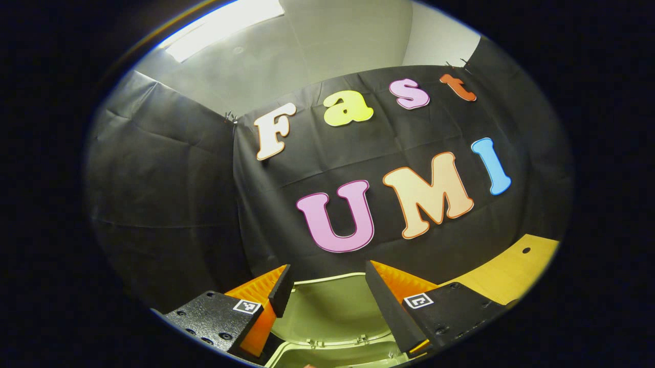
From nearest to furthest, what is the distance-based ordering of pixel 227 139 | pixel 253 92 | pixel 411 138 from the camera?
pixel 411 138, pixel 227 139, pixel 253 92

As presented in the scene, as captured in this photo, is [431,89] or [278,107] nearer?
[431,89]

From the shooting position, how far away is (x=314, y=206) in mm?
609

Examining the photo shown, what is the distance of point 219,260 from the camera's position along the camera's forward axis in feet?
1.558

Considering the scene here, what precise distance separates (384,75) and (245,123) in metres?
0.837

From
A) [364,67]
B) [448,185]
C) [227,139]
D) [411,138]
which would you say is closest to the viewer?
[448,185]

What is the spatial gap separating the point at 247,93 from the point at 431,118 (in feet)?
4.580

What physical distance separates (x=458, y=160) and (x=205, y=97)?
176.4 cm

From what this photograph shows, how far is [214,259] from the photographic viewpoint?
452mm

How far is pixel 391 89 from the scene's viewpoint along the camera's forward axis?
60.8 centimetres

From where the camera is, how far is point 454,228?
1.485ft

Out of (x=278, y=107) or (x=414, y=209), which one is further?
(x=278, y=107)

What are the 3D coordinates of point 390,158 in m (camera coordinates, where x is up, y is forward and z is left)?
(0.119, 0.574, -0.243)

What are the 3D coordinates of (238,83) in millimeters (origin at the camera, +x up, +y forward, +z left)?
(966, 932, 734)

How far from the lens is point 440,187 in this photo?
1.636ft

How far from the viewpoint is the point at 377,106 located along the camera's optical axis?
63.1 centimetres

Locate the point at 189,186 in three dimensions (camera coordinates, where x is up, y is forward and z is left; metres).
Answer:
(-0.003, 0.459, 0.536)

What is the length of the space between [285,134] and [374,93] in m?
0.489

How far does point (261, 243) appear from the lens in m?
0.639

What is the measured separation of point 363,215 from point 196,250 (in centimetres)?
63.9

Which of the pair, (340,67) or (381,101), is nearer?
(381,101)

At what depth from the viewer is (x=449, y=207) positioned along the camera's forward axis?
47.6 centimetres

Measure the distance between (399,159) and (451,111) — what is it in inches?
15.93
